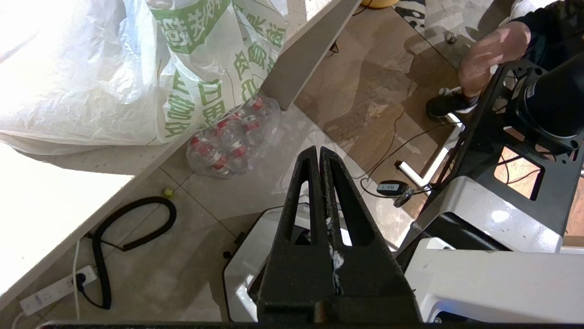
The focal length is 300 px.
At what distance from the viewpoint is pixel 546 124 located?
0.365 m

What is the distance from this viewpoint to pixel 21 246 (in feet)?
1.022

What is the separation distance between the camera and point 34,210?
12.64 inches

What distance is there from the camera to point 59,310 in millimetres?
965

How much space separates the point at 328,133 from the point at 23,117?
117.3 centimetres

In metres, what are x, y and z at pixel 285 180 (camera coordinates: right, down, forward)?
(-0.021, 0.055, 1.249)

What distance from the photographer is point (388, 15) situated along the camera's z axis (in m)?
1.558

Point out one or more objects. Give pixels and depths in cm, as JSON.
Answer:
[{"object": "white power strip", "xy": [50, 292], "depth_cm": 95.5}]

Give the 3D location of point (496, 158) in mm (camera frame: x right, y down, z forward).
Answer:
(256, -10, 367)

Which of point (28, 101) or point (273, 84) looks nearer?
point (28, 101)

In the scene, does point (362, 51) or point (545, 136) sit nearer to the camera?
point (545, 136)

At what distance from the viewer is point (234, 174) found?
119.9 cm

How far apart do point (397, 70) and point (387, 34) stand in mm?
200

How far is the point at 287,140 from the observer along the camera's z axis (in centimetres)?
129.5

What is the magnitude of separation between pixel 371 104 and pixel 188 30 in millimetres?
1300

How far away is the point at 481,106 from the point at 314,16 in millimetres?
273

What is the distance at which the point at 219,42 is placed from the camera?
26.2cm

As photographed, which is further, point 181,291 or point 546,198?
point 181,291
